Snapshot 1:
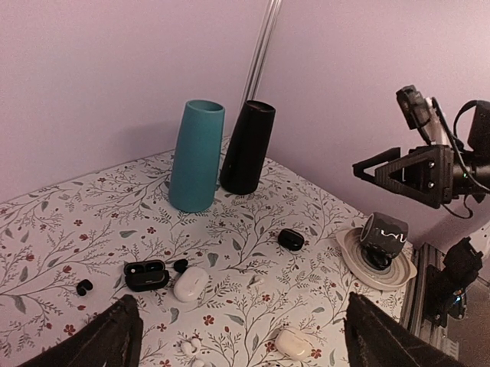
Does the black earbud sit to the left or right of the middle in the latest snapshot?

left

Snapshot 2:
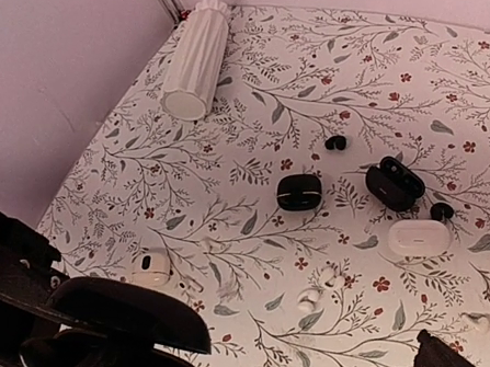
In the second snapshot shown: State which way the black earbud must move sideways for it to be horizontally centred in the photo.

left

